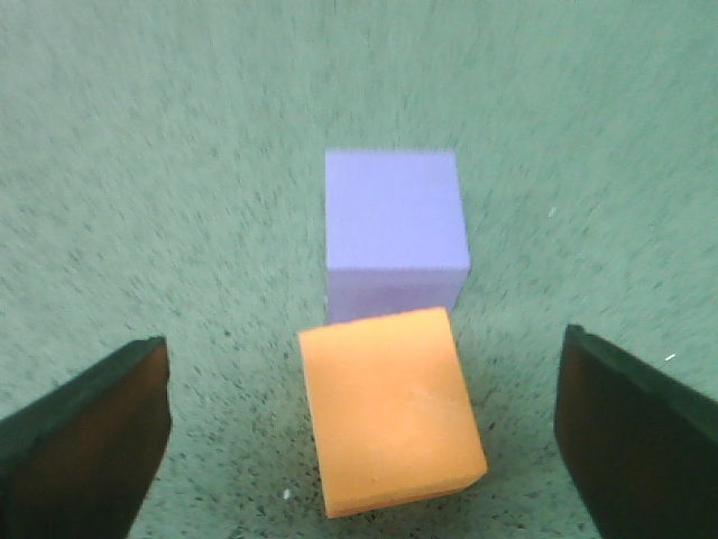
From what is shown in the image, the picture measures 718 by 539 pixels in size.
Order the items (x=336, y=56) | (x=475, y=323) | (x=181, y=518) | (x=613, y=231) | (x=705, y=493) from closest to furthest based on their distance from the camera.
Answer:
(x=705, y=493)
(x=181, y=518)
(x=475, y=323)
(x=613, y=231)
(x=336, y=56)

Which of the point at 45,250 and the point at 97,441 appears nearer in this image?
the point at 97,441

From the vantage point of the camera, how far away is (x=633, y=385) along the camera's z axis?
7.9cm

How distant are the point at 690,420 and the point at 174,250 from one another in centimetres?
26.6

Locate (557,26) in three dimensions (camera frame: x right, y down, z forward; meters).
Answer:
(0.142, -0.157, 0.400)

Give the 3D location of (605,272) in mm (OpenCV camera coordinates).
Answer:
(133, 15, 299)

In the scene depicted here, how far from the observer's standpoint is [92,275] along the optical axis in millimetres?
285

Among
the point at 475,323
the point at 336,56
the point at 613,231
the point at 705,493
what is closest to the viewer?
the point at 705,493

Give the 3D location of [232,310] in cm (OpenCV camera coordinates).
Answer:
(-6.4, 3.3, 27.9)

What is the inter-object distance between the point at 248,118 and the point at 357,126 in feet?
0.224

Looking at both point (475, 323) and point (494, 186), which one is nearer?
point (475, 323)

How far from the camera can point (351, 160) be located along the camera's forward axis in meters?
0.253

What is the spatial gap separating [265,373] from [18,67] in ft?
0.872

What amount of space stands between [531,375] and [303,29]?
274mm

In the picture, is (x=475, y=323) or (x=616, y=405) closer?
(x=616, y=405)

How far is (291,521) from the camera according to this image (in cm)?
23.2

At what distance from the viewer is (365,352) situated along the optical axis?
0.688ft

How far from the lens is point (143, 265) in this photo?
0.289 m

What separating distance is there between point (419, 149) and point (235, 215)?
0.117 metres

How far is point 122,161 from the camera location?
0.323 metres

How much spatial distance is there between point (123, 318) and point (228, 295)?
5.1 centimetres

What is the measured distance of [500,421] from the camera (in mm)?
257

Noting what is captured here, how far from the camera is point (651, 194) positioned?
0.327m
